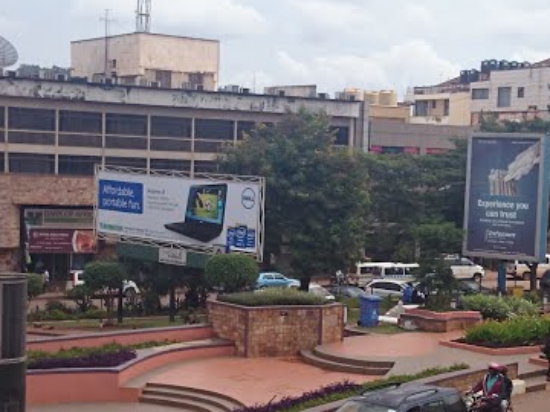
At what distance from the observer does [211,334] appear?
28.9 metres

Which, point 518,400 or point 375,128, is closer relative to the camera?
point 518,400

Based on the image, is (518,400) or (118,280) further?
(118,280)

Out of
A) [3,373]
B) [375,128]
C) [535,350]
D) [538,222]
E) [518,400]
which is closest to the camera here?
[3,373]

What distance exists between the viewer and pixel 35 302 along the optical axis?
4609 cm

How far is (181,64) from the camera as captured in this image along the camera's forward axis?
76439 mm

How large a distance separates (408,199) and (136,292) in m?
18.0

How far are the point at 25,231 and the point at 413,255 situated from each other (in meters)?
17.9

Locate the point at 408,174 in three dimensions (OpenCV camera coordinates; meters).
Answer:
(6.41, -1.49, 53.96)

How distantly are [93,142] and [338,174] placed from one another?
16.5 m

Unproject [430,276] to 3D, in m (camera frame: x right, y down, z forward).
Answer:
(4.29, 1.96, 31.06)

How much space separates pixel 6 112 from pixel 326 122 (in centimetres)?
1681

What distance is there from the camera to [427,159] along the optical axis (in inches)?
2149

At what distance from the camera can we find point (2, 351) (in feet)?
54.4

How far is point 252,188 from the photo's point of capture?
37.4m

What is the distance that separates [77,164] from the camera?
190ft

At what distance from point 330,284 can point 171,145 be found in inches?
605

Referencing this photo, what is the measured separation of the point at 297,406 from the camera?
19.0m

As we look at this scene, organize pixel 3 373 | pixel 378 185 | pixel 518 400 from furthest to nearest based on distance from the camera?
pixel 378 185 → pixel 518 400 → pixel 3 373

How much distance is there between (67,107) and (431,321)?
3261 cm

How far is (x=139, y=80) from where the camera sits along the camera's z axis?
227ft

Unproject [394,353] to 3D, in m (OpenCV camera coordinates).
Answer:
(2.79, 3.43, 26.08)
